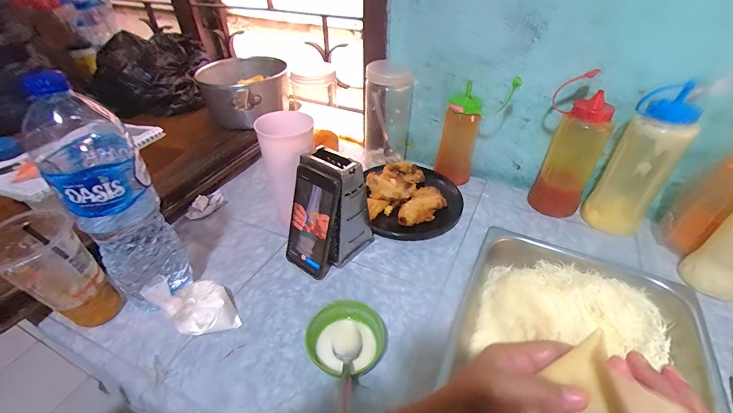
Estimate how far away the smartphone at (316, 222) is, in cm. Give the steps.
Edges: (322, 172), (308, 274)
Physical size across the line of sight ≈ 15.5 cm
Size in the image = √((322 - 308)² + (274 - 172)²) = 103 px
Focal length ≈ 330 px
Depth = focal length · physical size / size in the image = 330 · 15.5 / 103 = 49.7 cm
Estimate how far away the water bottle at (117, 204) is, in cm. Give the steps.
Edges: (27, 74), (175, 293)
Physical size across the line of sight ≈ 32.4 cm
Size in the image = √((175 - 27)² + (293 - 74)²) = 264 px
Depth = focal length · physical size / size in the image = 330 · 32.4 / 264 = 40.5 cm
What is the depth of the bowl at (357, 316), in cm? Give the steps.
Edges: (304, 338), (388, 338)
Physical size across the line of sight ≈ 10.5 cm
Size in the image = 388 - 304 = 84 px
Depth = focal length · physical size / size in the image = 330 · 10.5 / 84 = 41.2 cm
